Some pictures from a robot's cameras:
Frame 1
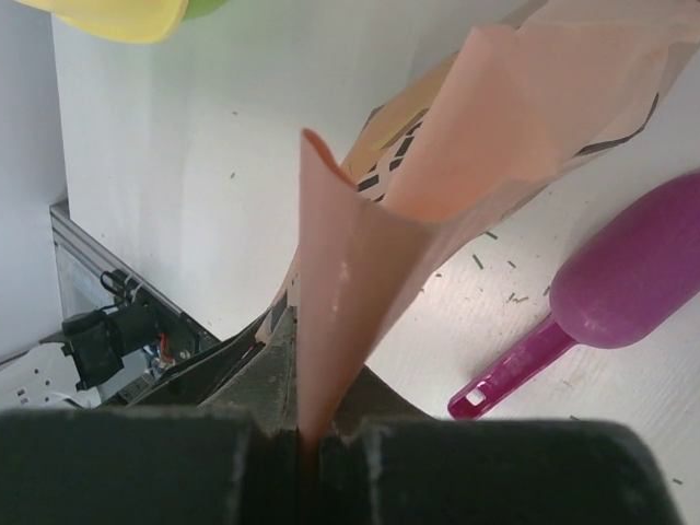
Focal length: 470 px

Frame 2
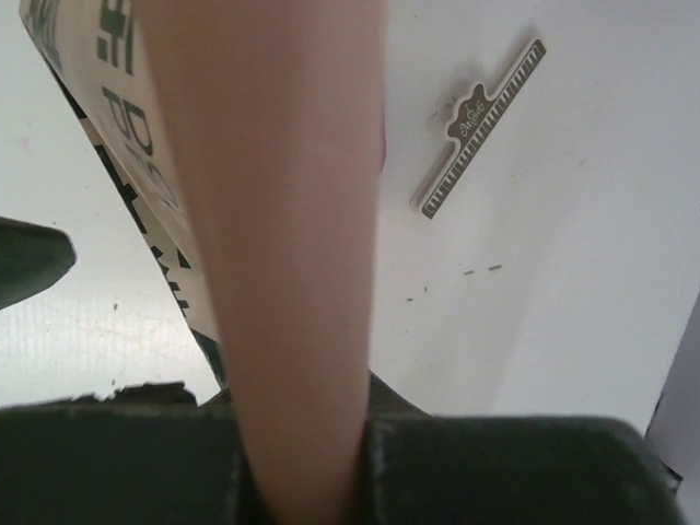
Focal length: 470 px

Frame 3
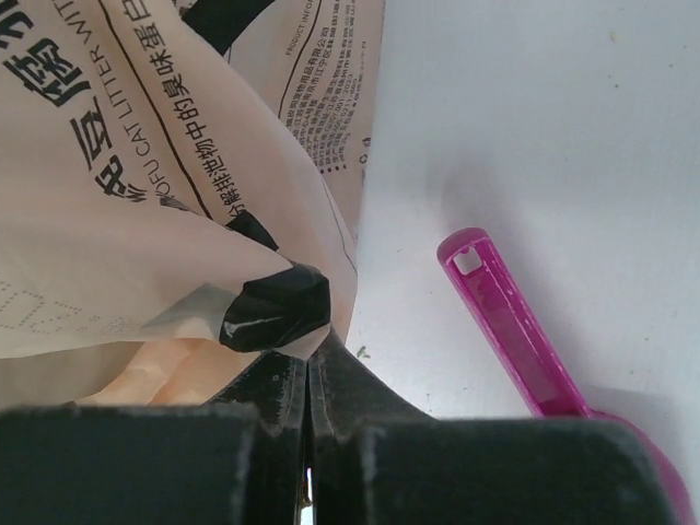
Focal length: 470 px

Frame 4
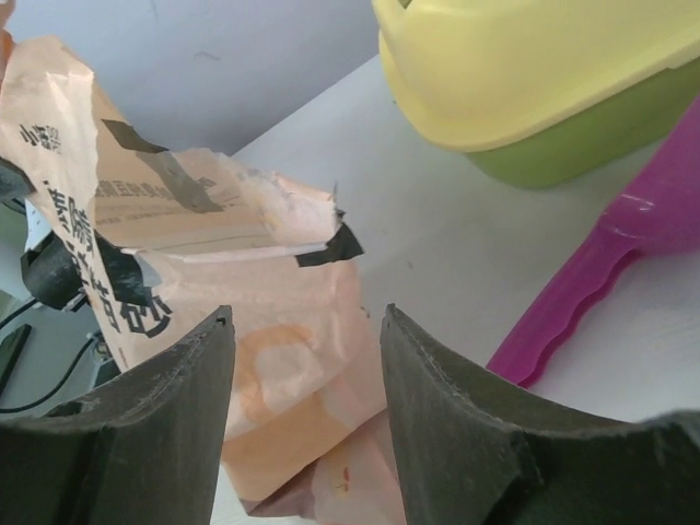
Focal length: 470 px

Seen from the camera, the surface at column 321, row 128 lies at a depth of 24 inches.
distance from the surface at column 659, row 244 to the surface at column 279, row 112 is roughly 23 inches
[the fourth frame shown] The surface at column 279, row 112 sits 29 inches from the camera.
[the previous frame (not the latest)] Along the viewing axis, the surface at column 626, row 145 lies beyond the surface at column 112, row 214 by 5 inches.
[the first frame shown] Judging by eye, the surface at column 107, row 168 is 25 inches from the camera.
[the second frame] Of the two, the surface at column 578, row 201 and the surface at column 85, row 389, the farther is the surface at column 578, row 201.
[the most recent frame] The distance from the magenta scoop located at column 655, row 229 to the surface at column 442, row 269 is 6 inches.
